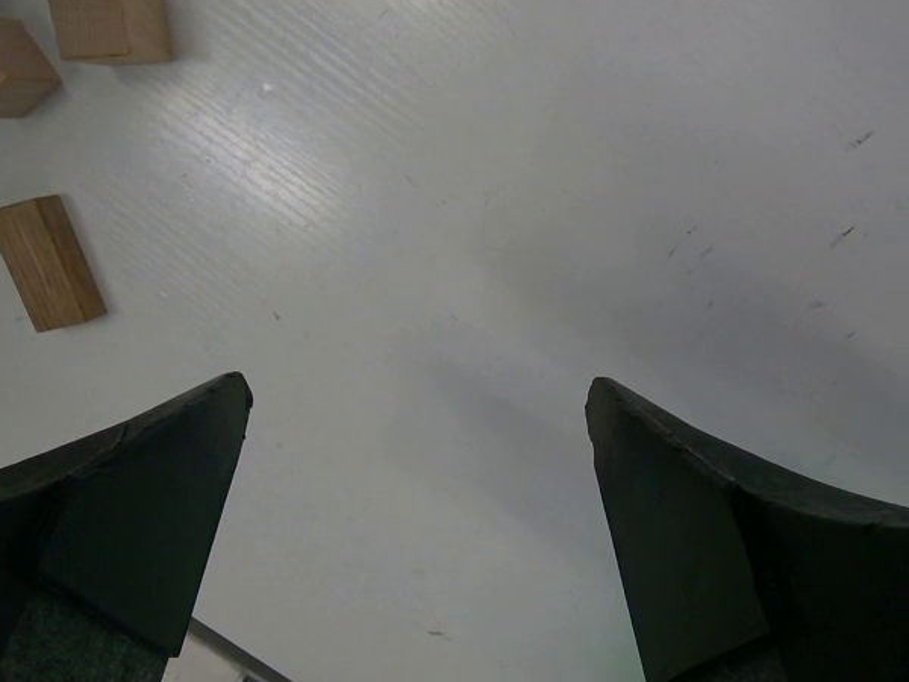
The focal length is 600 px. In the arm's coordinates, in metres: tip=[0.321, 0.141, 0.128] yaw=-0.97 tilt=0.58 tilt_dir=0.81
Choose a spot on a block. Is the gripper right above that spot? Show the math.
Block: at (35, 238)
Where the gripper would land: (463, 278)
Offset right in the picture ~ -0.193 m
Offset up in the picture ~ 0.016 m
Picture right, in the arm's axes = (cos(yaw), sin(yaw)) = (cos(-0.97), sin(-0.97)) = (0.565, -0.825)
Picture up, in the arm's axes = (-sin(yaw), cos(yaw)) = (0.825, 0.565)
Move = offset right * picture right + offset up * picture up = -0.193 * (0.565, -0.825) + 0.016 * (0.825, 0.565) = (-0.096, 0.168) m
Target = tip + move = (0.321, 0.141) + (-0.096, 0.168) = (0.225, 0.309) m
Length of the move = sqrt((-0.096)**2 + 0.168**2) = 0.193 m
Lined up (within 0.02 m)? 0.193 >= 0.02, so no
